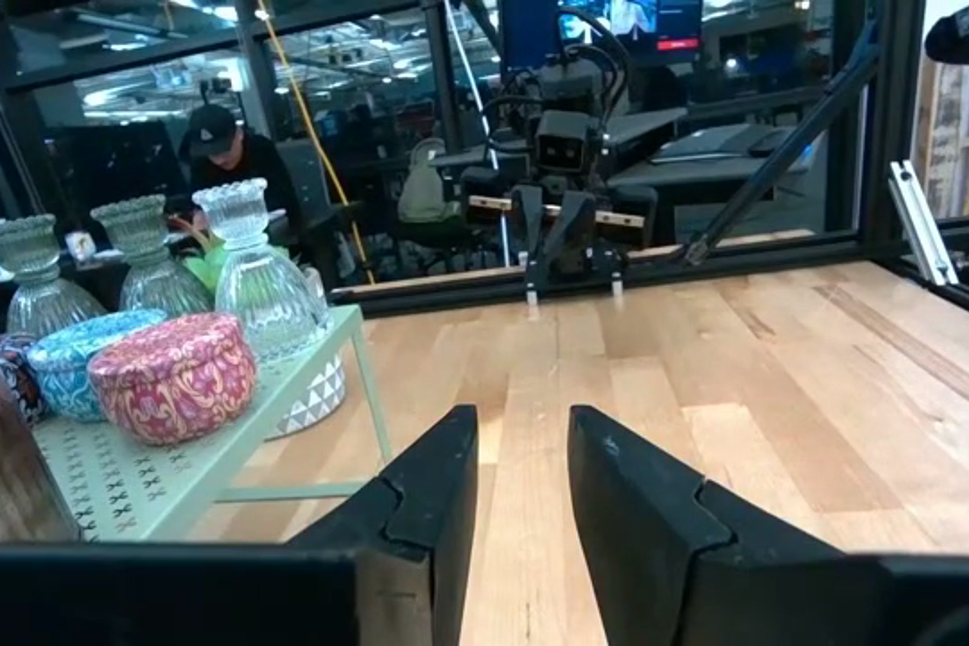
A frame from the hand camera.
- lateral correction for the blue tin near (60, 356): Left
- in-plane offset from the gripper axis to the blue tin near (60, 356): Left: 0.195 m and down: 0.045 m
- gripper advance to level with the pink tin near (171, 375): 0.110 m
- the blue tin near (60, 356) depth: 0.261 m
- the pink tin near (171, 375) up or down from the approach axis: Down
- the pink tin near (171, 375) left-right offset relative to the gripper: Left: 0.126 m
